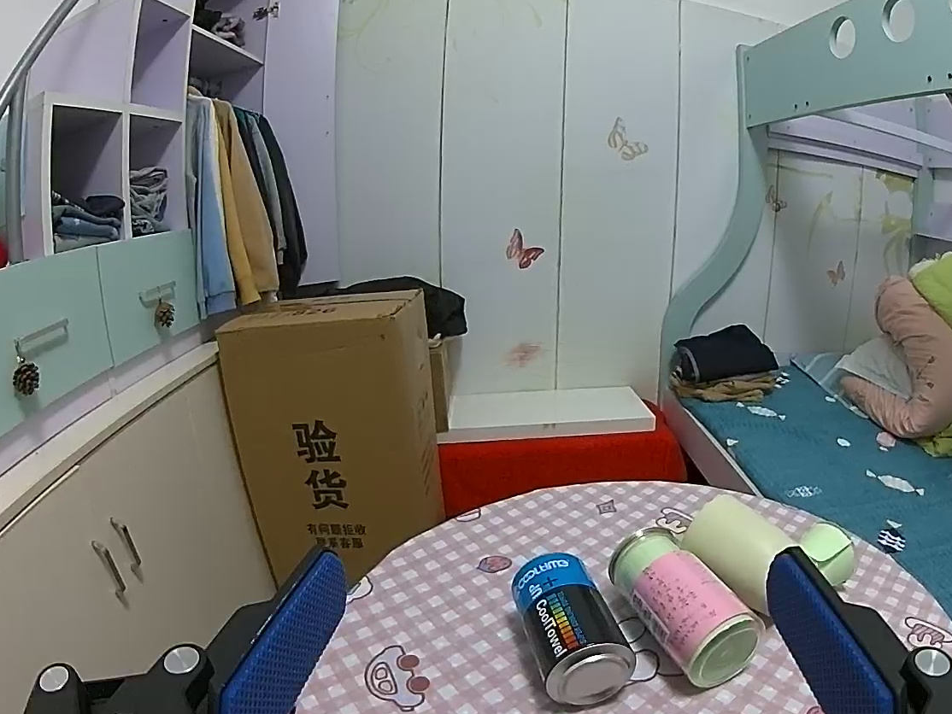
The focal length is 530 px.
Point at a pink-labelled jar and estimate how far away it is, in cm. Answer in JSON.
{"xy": [692, 614], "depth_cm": 34.2}
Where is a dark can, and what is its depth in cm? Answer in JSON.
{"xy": [584, 652], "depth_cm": 31.4}
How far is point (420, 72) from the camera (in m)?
1.435
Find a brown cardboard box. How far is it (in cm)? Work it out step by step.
Pixel: (441, 348)
Endpoints: (438, 338), (444, 431)
Size in pixels = sqrt((444 - 438)**2 + (431 - 338)**2) = 93 px
Actual size ~ 27.3 cm
Distance = focal length * actual size / size in pixels = 530 * 27.3 / 93 = 155.6 cm
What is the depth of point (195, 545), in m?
0.872
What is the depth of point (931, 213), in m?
1.697
